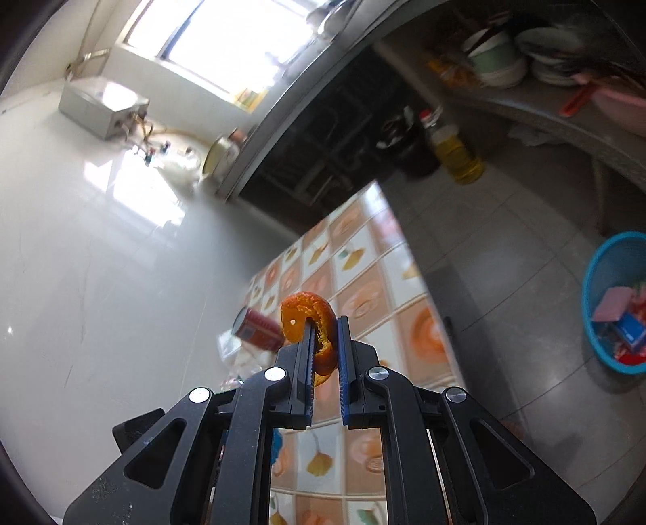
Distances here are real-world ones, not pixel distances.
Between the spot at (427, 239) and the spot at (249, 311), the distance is 75.2 cm.
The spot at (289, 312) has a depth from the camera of 12.2 cm.
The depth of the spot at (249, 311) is 43.9 cm.
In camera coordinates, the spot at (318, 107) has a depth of 109.6 cm.
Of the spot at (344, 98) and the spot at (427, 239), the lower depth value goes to the spot at (427, 239).
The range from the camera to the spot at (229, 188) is 111.1 cm.
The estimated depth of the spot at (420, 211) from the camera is 104.3 cm.
